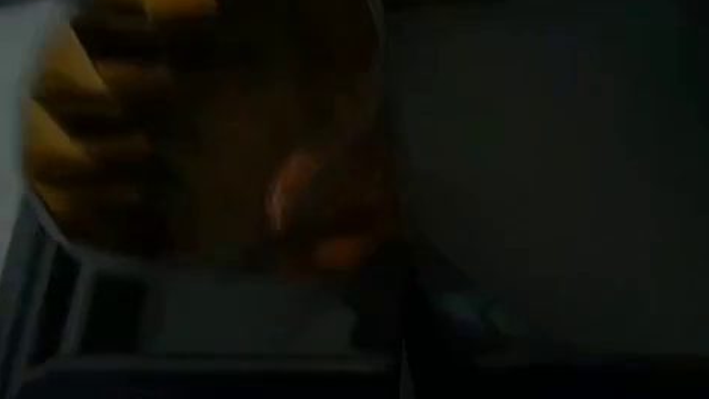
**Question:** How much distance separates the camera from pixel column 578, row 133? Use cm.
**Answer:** 16.4 centimeters from the camera.

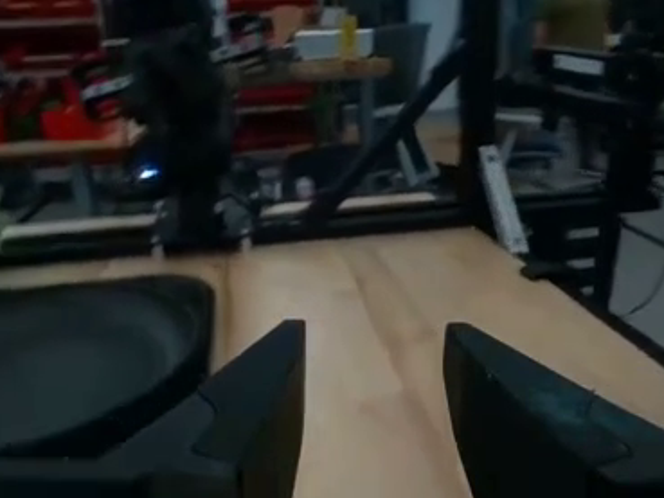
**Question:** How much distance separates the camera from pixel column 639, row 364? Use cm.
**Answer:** 45.5 centimeters from the camera.

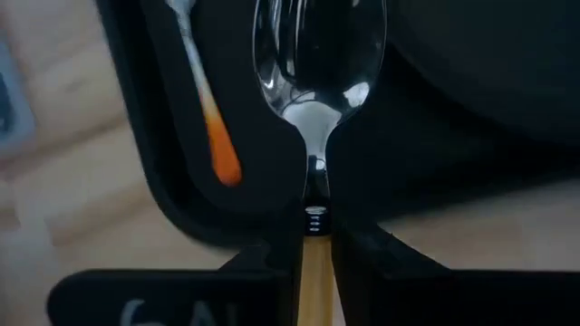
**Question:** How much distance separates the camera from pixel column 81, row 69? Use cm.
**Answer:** 20.7 centimeters from the camera.

